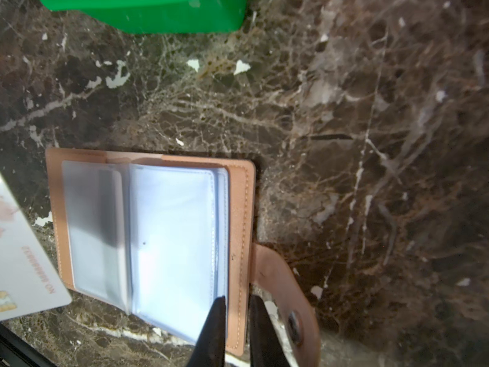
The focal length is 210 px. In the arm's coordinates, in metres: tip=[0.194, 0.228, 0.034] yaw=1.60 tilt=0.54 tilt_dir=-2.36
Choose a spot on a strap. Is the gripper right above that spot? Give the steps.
Strap: at (281, 286)
Where the gripper would land: (246, 288)
Offset right in the image ~ 0.020 m
Offset up in the image ~ 0.009 m
Image right, in the arm's axes = (cos(yaw), sin(yaw)) = (cos(1.60), sin(1.60)) = (-0.029, 1.000)
Image up, in the arm's axes = (-sin(yaw), cos(yaw)) = (-1.000, -0.029)
Move = offset right * image right + offset up * image up = 0.020 * (-0.029, 1.000) + 0.009 * (-1.000, -0.029) = (-0.010, 0.020) m
New position = tip + move = (0.194, 0.228) + (-0.010, 0.020) = (0.184, 0.248) m
Distance to move = sqrt((-0.010)**2 + 0.020**2) = 0.022 m
Lined up (within 0.02 m)? 0.022 >= 0.02, so no
